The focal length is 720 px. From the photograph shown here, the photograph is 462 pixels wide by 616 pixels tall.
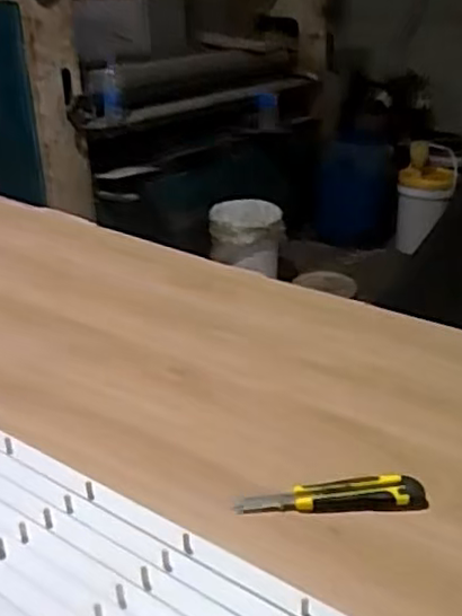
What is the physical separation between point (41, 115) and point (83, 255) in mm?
1114

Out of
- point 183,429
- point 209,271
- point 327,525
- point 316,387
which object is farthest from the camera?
point 209,271

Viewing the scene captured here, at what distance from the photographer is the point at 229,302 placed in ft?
4.14

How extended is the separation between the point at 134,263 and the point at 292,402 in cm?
57.8

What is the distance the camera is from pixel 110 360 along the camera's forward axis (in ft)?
3.53

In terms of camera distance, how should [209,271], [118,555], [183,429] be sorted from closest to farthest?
[118,555] → [183,429] → [209,271]

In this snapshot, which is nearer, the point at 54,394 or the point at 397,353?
the point at 54,394

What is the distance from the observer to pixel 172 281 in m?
1.35

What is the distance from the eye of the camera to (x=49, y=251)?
1.49 meters

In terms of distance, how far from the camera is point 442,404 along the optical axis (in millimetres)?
942

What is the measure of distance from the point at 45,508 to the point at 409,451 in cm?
42.2

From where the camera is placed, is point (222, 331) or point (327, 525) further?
point (222, 331)

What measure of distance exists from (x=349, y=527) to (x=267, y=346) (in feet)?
1.37

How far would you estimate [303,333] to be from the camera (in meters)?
1.15

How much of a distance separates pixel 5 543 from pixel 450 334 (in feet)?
2.51

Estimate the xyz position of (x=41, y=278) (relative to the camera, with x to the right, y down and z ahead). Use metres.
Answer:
(-0.349, -0.050, 1.356)

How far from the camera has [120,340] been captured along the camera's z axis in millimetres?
1134

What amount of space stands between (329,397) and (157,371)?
0.828 ft

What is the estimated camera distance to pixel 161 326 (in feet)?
3.86

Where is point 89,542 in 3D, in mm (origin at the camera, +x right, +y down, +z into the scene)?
(-132, 220, 658)

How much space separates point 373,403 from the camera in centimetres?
95.2

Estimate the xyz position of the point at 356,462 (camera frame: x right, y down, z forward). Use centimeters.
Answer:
(14.5, 17.9, 81.3)

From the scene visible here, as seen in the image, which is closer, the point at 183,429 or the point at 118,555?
the point at 118,555
